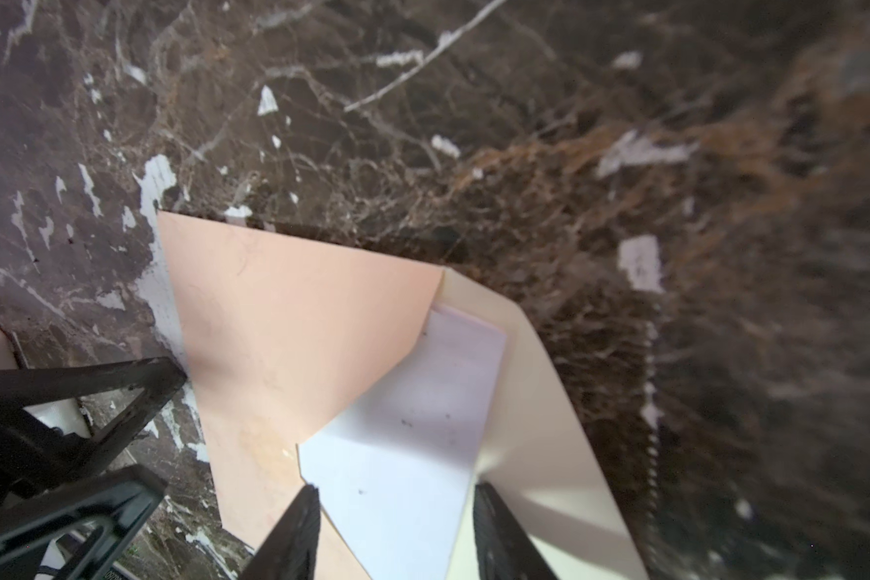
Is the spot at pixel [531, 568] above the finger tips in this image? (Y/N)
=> N.
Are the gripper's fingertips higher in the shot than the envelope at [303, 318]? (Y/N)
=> N.
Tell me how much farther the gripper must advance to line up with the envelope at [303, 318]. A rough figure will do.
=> ~1in.
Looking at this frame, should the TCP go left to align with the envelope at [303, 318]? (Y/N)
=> Y.
